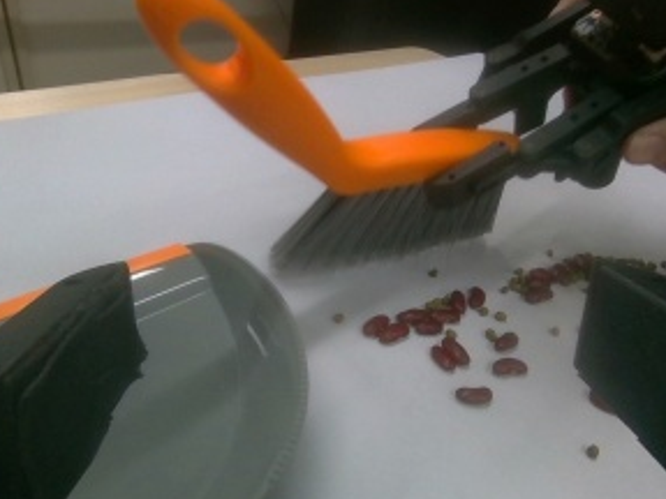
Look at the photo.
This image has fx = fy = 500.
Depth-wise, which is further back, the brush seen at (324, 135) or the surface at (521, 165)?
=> the surface at (521, 165)
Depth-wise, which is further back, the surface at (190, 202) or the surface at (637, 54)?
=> the surface at (190, 202)
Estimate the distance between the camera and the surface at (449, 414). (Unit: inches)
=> 8.2 inches
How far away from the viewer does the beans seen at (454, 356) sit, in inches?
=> 9.1 inches
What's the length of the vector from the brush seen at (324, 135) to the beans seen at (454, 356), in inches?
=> 4.6 inches
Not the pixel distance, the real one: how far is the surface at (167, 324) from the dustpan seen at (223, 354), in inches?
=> 1.2 inches
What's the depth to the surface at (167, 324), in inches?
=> 8.5 inches
